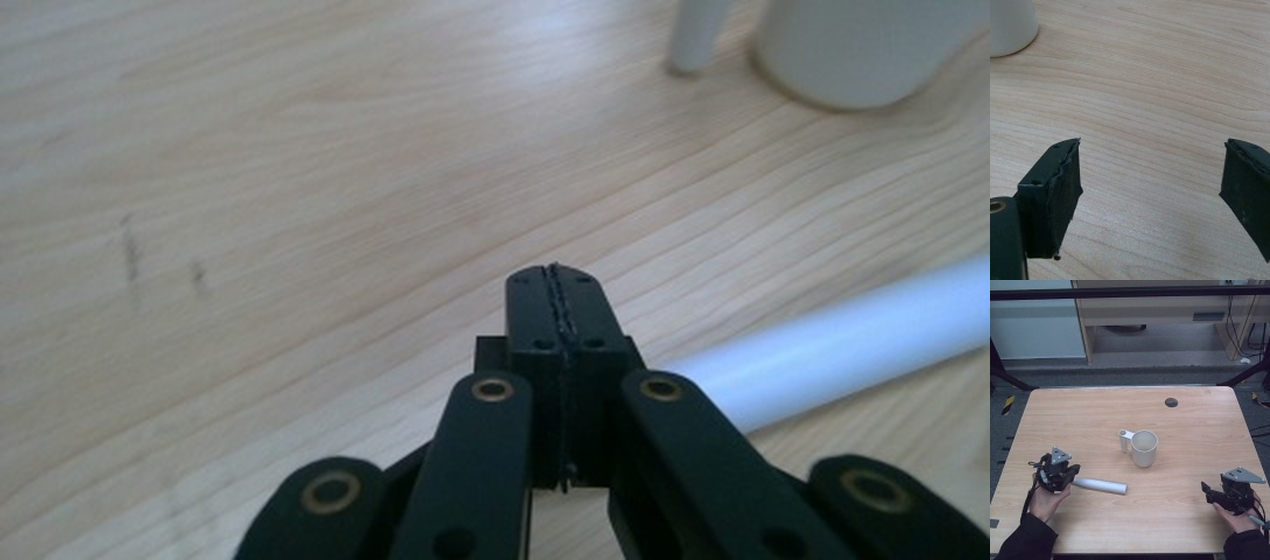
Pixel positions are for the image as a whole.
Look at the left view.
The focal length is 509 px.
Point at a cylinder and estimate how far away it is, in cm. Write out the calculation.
Location: (842, 343)
Opposite edges: (825, 309), (855, 390)
Apparent size = √((855 − 825)² + (390 − 309)²) = 86 px
True size ≈ 2.5 cm
Depth = focal length × true size / apparent size = 509 × 2.5 / 86 = 14.8 cm
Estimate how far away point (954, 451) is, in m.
0.14
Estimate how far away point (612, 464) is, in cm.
7.8
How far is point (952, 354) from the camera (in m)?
0.15
